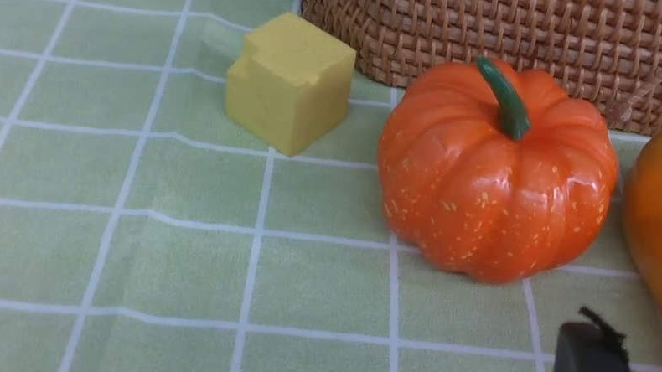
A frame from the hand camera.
What distance separates the spot at pixel (415, 12) from the camera?
(a) 0.30 m
(b) 0.18 m
(a)
What's the distance to the spot at pixel (357, 39) from the camera position?
(a) 0.70 m
(b) 1.49 m
(c) 0.33 m
(c)
Is the spot at pixel (321, 294) more distant from the camera than 0.1 m?
(a) Yes
(b) No
(a)
does the camera sit more than 0.71 m from the spot at pixel (441, 11)
(a) Yes
(b) No
(b)
How far back from the lens is the spot at pixel (368, 7)?
(a) 0.31 m
(b) 0.16 m
(a)
is the spot at pixel (59, 81) closer than 0.6 m to the camera
(a) Yes
(b) No
(a)
